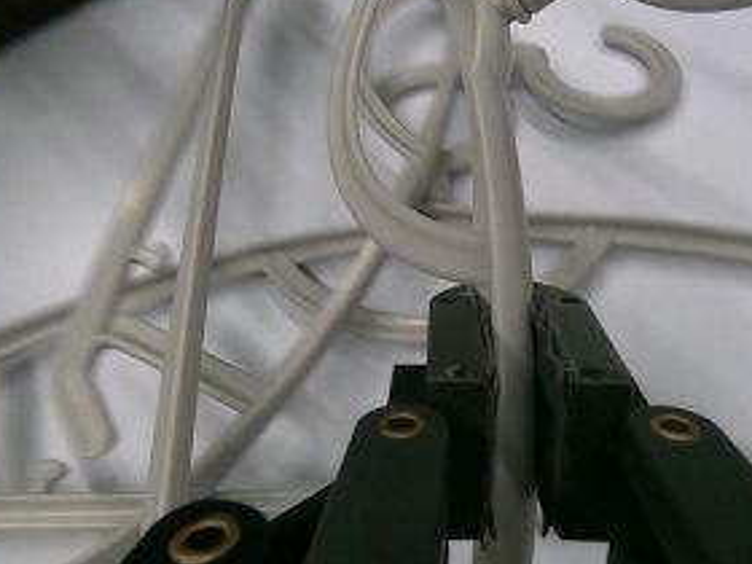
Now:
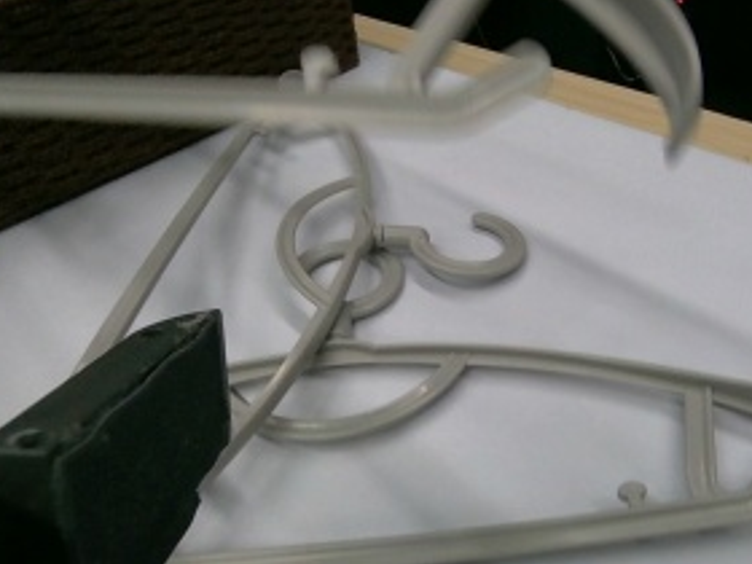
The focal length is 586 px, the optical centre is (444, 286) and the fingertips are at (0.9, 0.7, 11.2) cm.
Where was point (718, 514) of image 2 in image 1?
out of view
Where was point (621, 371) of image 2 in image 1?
out of view
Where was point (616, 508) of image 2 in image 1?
out of view
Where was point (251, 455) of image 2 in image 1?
[338, 356]
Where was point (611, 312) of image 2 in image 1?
out of view
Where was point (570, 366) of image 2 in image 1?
out of view
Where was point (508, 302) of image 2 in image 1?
[660, 153]
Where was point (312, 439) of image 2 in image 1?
[415, 340]
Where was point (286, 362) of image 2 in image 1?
[372, 240]
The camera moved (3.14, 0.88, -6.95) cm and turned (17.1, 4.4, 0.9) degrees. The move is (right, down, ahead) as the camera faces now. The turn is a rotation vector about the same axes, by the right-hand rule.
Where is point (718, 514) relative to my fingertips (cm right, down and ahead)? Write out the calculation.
In image 1: out of view, so can't triangulate
Depth by eye ≈ 20.2 cm
Right of the camera = (x − centre x) × depth / focal length = (718 − 444) × 20.2 / 586 = 9.4 cm
Down from the camera = (y − centre y) × depth / focal length = (514 − 286) × 20.2 / 586 = 7.9 cm
From the fingertips = (right, down, depth) − fingertips = (9.4, 7.9, 20.2) − (0.9, 0.7, 11.2) = (8.5, 7.2, 9.0) cm
Would closing now pinch that exact spot? no
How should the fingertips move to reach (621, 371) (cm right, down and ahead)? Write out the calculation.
In image 1: out of view, so can't triangulate
Depth by eye ≈ 25.4 cm
Right of the camera = (x − centre x) × depth / focal length = (621 − 444) × 25.4 / 586 = 7.7 cm
Down from the camera = (y − centre y) × depth / focal length = (371 − 286) × 25.4 / 586 = 3.7 cm
From the fingertips = (right, down, depth) − fingertips = (7.7, 3.7, 25.4) − (0.9, 0.7, 11.2) = (6.8, 3.0, 14.2) cm
Would closing now pinch that exact spot? no
